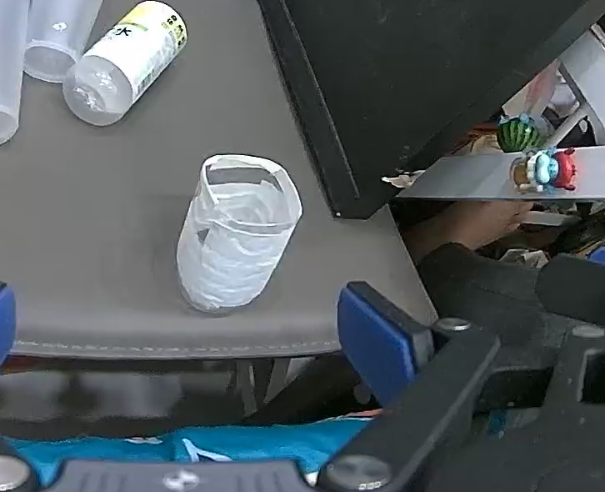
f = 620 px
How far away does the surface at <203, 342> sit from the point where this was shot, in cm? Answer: About 43.8 cm
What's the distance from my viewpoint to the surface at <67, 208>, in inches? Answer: About 17.4 in
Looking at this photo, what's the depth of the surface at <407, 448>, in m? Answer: About 0.073 m
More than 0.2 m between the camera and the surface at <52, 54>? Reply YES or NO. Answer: YES
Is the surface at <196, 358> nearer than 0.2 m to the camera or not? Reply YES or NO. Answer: NO
